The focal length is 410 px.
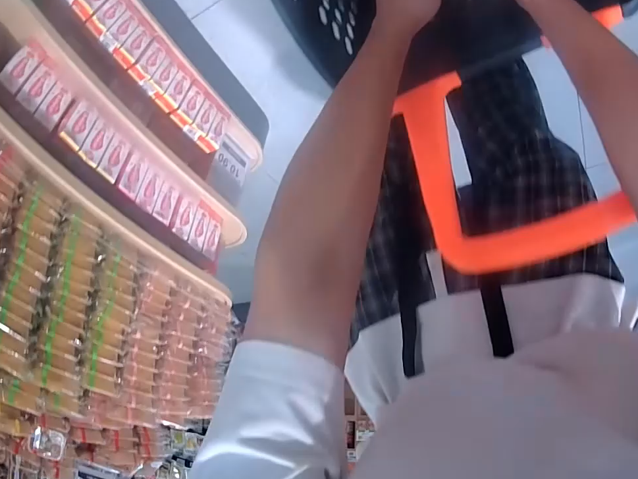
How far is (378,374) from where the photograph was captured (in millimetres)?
494

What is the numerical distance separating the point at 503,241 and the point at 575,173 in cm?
21.3

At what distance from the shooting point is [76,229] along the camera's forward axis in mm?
705

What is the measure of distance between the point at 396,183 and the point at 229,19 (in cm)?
77.6

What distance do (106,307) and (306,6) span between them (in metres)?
0.661

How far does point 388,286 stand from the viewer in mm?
542

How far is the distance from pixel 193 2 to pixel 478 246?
1.035 m

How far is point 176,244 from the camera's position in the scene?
3.092 feet

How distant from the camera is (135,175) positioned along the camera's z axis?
0.856 metres

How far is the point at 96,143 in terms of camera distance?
2.489ft

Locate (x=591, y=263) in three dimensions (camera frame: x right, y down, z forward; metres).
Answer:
(0.312, 0.039, 0.398)

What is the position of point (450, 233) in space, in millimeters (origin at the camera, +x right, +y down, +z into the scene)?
(126, -4, 378)

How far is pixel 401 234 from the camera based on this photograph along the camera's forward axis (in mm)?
543

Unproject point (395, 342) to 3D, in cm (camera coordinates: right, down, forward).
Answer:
(9.0, 12.9, 49.0)

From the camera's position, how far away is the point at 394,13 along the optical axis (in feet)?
1.082

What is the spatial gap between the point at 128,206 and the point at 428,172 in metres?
0.681

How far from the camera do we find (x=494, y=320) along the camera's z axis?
0.397 metres

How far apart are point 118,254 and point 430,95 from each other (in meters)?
0.682
